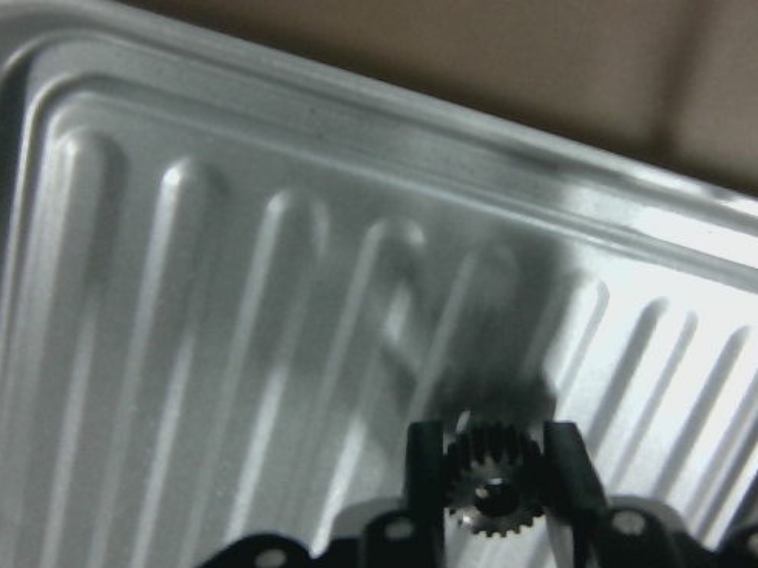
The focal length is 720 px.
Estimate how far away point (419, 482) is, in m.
0.124
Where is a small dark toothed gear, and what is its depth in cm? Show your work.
Position in the image: (493, 463)
Opposite edges: (492, 423), (495, 533)
Size in pixels = √((495 − 492)² + (533 − 423)²) = 110 px
True size ≈ 2.1 cm
Distance = focal length × true size / size in pixels = 720 × 2.1 / 110 = 13.7 cm
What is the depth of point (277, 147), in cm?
13.5
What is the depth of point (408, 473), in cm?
12.8
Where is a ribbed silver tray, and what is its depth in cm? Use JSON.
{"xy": [232, 256], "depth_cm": 14.2}
